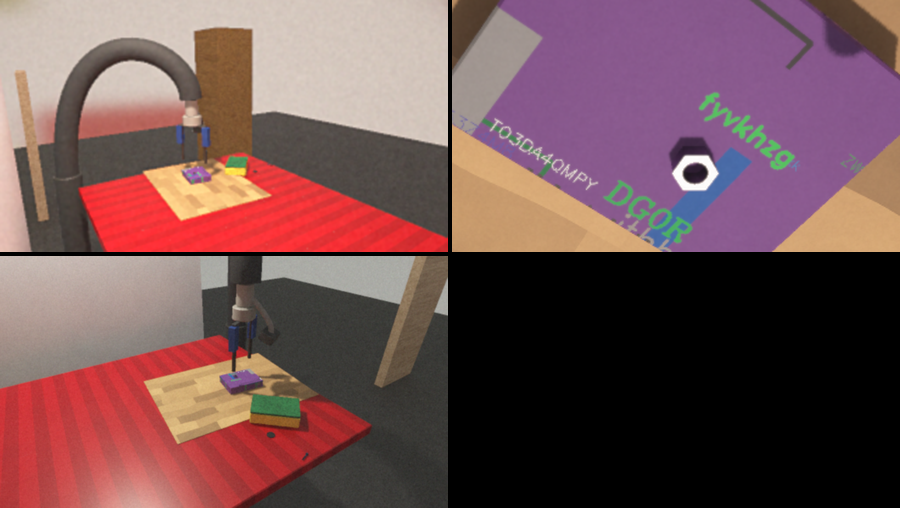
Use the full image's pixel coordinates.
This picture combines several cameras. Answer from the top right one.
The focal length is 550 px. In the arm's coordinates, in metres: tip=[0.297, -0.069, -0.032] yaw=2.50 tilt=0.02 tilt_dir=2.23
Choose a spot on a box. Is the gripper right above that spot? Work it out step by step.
Box: at (669, 72)
Where the gripper would land: (658, 111)
Offset right in the image ≈ 0.002 m
Offset up in the image ≈ 0.010 m
Image right, in the arm's axes = (cos(yaw), sin(yaw)) = (cos(2.50), sin(2.50)) = (-0.801, 0.598)
Image up, in the arm's axes = (-sin(yaw), cos(yaw)) = (-0.598, -0.801)
Move = offset right × image right + offset up × image up = 0.002 × (-0.801, 0.598) + 0.010 × (-0.598, -0.801) = (-0.008, -0.007) m
Target = tip + move = (0.297, -0.069) + (-0.008, -0.007) = (0.289, -0.076) m
Length of the move = √((-0.008)² + (-0.007)²) = 0.011 m
Lined up (within 0.02 m)? 0.011 < 0.02, so yes
